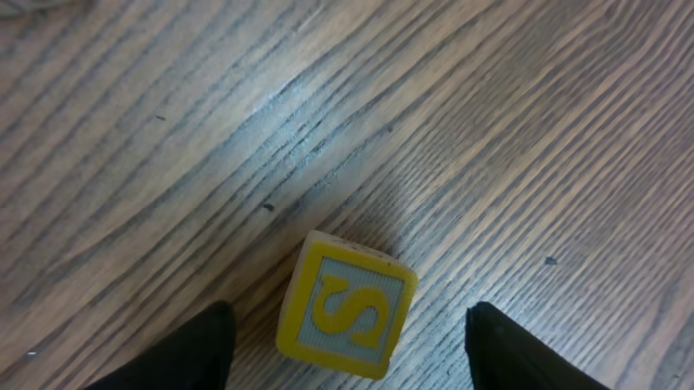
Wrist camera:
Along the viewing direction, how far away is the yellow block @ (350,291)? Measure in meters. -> 0.088 m, roughly.
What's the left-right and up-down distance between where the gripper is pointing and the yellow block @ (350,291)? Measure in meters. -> That's 0.002 m to the right and 0.012 m up.
